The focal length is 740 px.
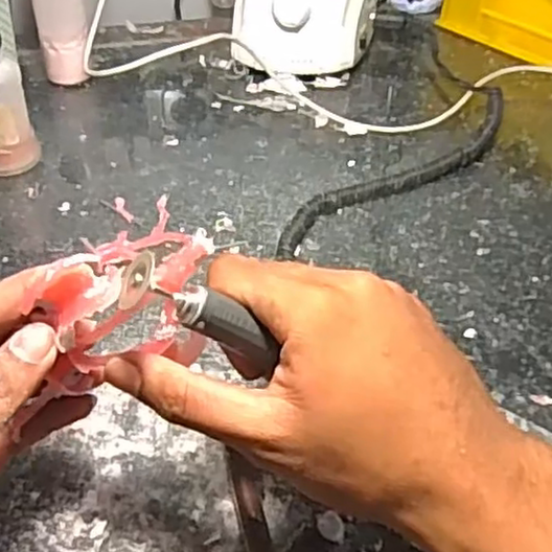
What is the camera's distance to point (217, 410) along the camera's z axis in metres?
0.265

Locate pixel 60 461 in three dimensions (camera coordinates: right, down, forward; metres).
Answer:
(-0.099, 0.085, 0.340)

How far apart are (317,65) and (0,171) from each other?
24.9 centimetres

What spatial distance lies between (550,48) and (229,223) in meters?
0.312

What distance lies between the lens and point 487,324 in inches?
16.18

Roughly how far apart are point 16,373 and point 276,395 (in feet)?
0.302

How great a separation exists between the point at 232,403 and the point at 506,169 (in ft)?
1.035

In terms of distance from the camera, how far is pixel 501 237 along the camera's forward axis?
46.2cm

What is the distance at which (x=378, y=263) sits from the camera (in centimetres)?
44.0

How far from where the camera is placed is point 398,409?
0.855 feet

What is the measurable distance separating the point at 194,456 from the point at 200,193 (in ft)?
0.621

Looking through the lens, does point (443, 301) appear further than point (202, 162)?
No

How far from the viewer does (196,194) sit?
0.476 metres

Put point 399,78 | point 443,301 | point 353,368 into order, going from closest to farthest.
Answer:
point 353,368 → point 443,301 → point 399,78

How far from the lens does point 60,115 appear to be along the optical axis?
53.5cm

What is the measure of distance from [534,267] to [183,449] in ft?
0.757

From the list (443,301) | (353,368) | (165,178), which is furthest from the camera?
(165,178)

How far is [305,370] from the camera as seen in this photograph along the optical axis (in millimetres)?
261

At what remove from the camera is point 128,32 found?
628mm

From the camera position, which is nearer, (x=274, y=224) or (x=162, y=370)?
(x=162, y=370)

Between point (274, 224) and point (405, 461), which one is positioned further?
point (274, 224)

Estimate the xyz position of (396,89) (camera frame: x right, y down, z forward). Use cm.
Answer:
(9.3, -14.5, 57.4)

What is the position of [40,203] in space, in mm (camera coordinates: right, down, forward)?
(-151, -46, 461)
